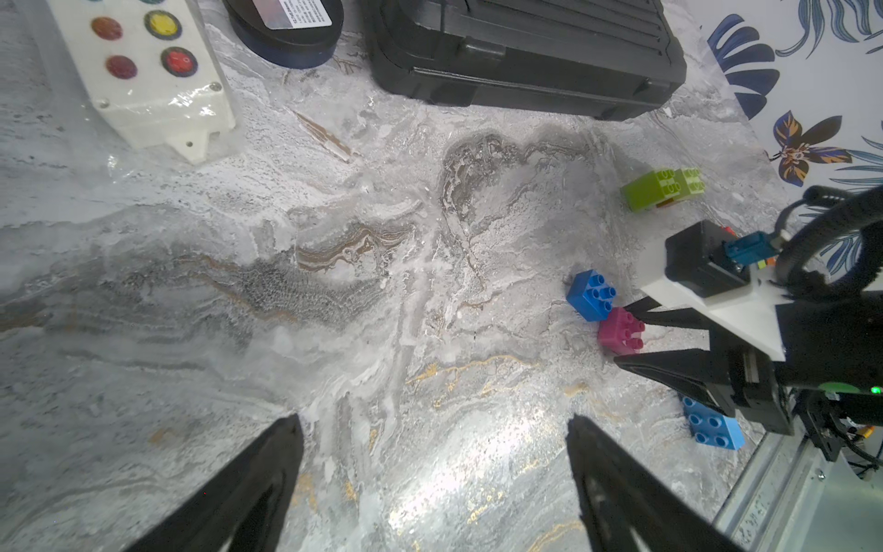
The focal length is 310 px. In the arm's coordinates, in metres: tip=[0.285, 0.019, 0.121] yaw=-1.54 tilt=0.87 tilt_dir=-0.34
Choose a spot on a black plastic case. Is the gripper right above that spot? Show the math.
Black plastic case: at (562, 56)
Spot straight below the gripper: (363, 403)
Gap right in the picture ≈ 0.134 m
Gap up in the picture ≈ 0.251 m
Picture right, in the arm's axes = (cos(yaw), sin(yaw)) = (cos(-1.54), sin(-1.54)) = (0.031, -1.000)
Picture up, in the arm's axes = (-sin(yaw), cos(yaw)) = (1.000, 0.031)
Move = gap right × picture right + gap up × picture up = 0.134 × (0.031, -1.000) + 0.251 × (1.000, 0.031) = (0.255, -0.126) m
Target = tip + move = (0.285, 0.019) + (0.255, -0.126) = (0.540, -0.107) m
Distance to move = √(0.255² + (-0.126)²) = 0.284 m
Lined up (within 0.02 m)? 0.284 ≥ 0.02, so no
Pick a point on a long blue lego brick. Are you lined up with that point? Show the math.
Long blue lego brick: at (715, 430)
Spot straight below the gripper: (363, 403)
Gap right in the picture ≈ 0.328 m
Gap up in the picture ≈ -0.033 m
Picture right, in the arm's axes = (cos(yaw), sin(yaw)) = (cos(-1.54), sin(-1.54)) = (0.031, -1.000)
Picture up, in the arm's axes = (-sin(yaw), cos(yaw)) = (1.000, 0.031)
Move = gap right × picture right + gap up × picture up = 0.328 × (0.031, -1.000) + (-0.033) × (1.000, 0.031) = (-0.023, -0.329) m
Target = tip + move = (0.285, 0.019) + (-0.023, -0.329) = (0.262, -0.310) m
Distance to move = √((-0.023)² + (-0.329)²) = 0.330 m
Lined up (within 0.02 m)? 0.330 ≥ 0.02, so no
